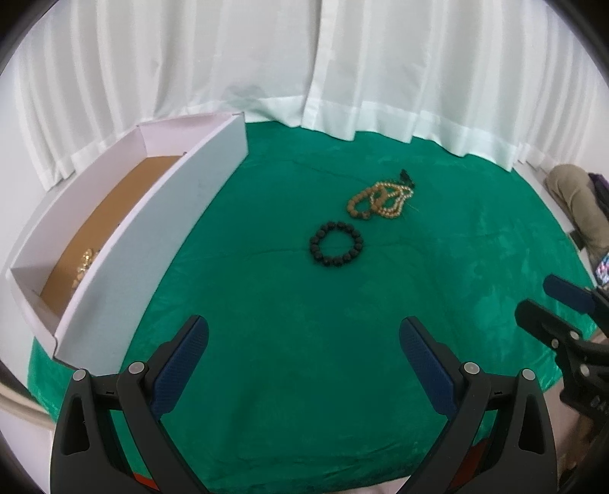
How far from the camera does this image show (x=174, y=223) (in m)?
0.287

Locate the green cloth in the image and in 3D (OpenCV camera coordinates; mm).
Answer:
[289,342], at (-13, 94, 230)

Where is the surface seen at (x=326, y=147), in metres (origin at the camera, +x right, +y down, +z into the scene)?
(0.055, -0.238, 0.498)

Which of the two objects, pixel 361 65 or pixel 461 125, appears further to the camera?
pixel 461 125

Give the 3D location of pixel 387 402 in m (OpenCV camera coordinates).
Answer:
(0.083, 0.147, 0.184)

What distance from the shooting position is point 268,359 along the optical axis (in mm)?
218

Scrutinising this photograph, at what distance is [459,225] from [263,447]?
428mm

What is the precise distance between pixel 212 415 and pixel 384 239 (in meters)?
0.309

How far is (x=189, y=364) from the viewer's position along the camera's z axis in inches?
3.29

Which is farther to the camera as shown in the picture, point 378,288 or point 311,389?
point 378,288

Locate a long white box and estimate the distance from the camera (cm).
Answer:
(152, 243), 24.8 cm

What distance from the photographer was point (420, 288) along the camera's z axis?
0.270 metres

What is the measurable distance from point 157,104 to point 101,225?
1.235ft

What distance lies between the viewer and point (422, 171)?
45.0 centimetres

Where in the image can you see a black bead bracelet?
(336,244)

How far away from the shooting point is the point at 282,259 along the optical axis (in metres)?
0.298

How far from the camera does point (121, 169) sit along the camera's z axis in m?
0.426

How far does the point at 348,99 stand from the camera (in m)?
0.454

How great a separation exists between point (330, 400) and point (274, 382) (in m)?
0.057

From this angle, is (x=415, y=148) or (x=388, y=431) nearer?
(x=388, y=431)
